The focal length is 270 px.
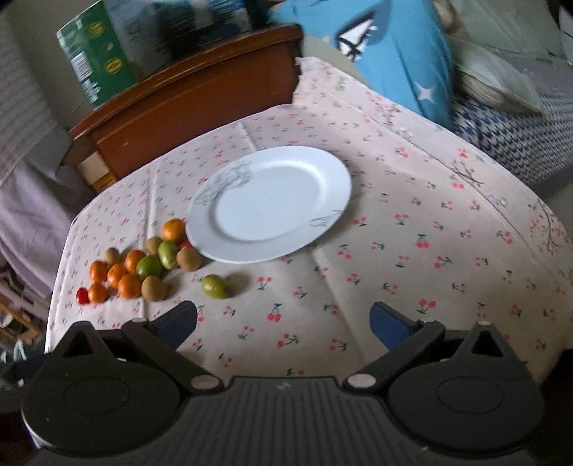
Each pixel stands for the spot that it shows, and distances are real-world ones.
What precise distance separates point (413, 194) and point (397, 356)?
25.2cm

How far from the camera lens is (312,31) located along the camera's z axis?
0.342 meters

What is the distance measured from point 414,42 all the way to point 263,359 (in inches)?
13.01

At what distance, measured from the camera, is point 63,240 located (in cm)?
57.0

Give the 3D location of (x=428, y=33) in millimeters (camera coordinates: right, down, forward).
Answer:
(143, -204, 173)

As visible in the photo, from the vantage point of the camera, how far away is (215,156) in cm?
43.9

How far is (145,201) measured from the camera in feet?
1.359

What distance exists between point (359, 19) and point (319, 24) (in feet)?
0.395

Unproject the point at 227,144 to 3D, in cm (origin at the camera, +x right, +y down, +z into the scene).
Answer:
(-10.1, -17.4, 45.5)

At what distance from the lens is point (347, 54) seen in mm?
284

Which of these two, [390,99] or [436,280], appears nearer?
[436,280]

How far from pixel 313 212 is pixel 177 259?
0.158m

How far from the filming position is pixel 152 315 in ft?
0.865

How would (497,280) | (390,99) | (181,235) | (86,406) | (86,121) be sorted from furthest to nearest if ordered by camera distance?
1. (86,121)
2. (181,235)
3. (390,99)
4. (497,280)
5. (86,406)

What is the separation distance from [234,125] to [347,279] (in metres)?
0.398

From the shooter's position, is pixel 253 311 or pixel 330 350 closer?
pixel 330 350

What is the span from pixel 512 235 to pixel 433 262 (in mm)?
93

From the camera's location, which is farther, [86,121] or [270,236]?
[86,121]

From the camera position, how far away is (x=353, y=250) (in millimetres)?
251

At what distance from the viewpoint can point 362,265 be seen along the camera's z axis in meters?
0.238

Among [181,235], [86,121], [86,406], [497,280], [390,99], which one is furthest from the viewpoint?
[86,121]

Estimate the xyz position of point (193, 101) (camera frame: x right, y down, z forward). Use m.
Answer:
(-0.173, -0.269, 0.445)

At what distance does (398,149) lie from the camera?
29.1 cm
